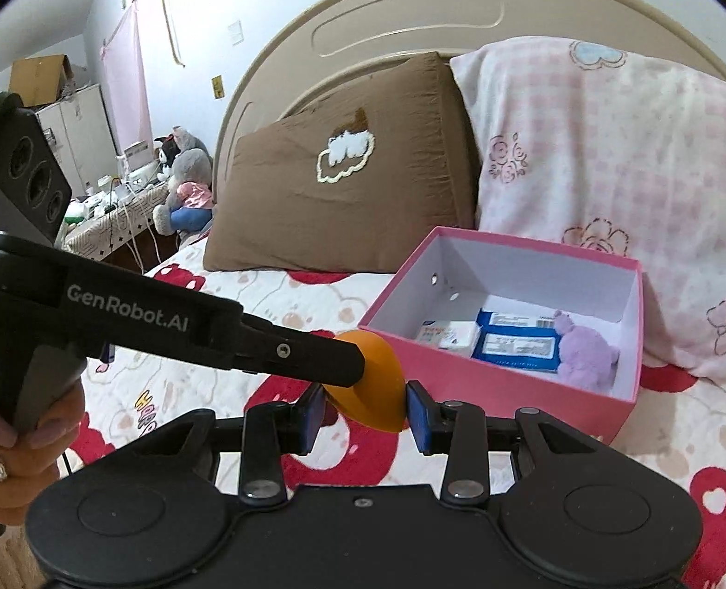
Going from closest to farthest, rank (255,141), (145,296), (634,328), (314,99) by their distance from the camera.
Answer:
(145,296) → (634,328) → (314,99) → (255,141)

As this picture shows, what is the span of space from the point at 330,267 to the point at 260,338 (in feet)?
1.772

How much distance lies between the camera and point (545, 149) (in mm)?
362

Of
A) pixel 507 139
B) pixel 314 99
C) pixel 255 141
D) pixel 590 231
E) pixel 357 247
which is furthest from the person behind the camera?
pixel 255 141

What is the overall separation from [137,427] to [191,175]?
1029 millimetres

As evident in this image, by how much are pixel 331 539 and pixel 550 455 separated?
5.1 centimetres

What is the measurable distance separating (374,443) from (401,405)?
0.261 m

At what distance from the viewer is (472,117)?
458mm

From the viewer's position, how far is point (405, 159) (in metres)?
0.492

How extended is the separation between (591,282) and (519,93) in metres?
0.257

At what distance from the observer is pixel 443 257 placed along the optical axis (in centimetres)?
49.4

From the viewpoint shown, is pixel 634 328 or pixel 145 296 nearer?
pixel 145 296

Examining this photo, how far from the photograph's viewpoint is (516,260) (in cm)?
42.2

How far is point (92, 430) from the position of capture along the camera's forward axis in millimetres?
418

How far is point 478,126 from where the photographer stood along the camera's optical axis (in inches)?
17.79

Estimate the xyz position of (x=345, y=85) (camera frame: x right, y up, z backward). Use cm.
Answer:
(-3.4, 41.5, -59.3)

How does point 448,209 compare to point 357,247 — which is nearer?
point 448,209

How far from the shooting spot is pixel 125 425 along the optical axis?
425mm

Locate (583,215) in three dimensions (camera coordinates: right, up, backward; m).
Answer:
(0.275, 0.102, -0.361)

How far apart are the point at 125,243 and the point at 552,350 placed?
4.710 feet

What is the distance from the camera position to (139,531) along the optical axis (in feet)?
0.123

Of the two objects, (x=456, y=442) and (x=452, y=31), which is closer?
(x=456, y=442)

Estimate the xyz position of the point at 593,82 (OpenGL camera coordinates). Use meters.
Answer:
(0.271, 0.257, -0.283)
